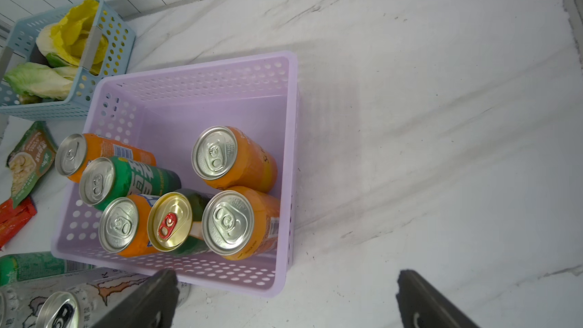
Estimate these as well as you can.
[request] What's the straight-line gap from fingertip to the basket at pixel (153, 109) (millimeters)? A rough figure will do.
[reply] 444 mm.
[request] What's the straight-line gap from fingertip to the orange can at pixel (231, 162) (millimeters)? A rough figure will do.
[reply] 152 mm.
